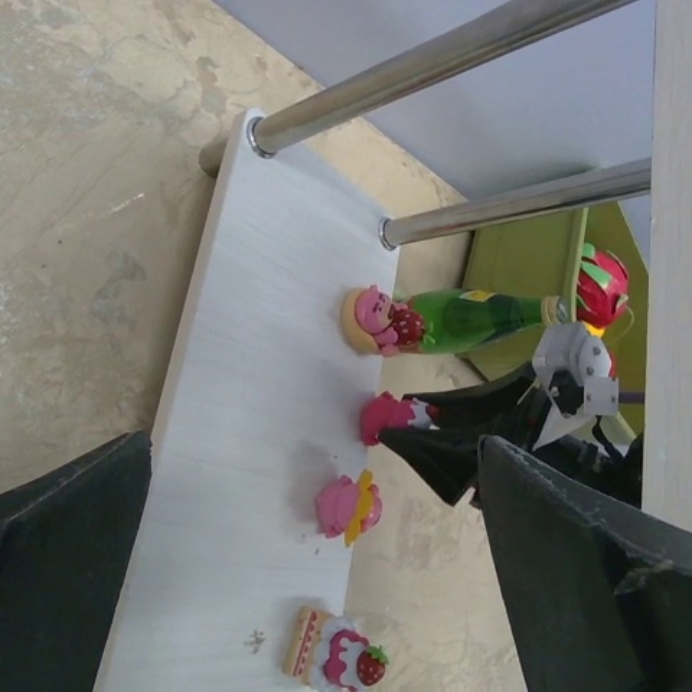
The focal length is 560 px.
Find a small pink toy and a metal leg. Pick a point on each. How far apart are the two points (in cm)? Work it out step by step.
Small pink toy: at (348, 505), depth ≈ 41.4 cm
Metal leg: at (511, 28), depth ≈ 28.0 cm
Gap in the image plane ≈ 28.8 cm
Depth gap = 41.4 - 28.0 = 13.4 cm
Straight-line distance = √(gap in the image plane² + depth gap²) = √(28.8² + 13.4²) = 31.8 cm
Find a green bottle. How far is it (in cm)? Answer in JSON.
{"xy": [463, 320], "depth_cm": 56.3}
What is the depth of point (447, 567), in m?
0.69
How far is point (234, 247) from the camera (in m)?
0.39
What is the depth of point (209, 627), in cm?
36.2
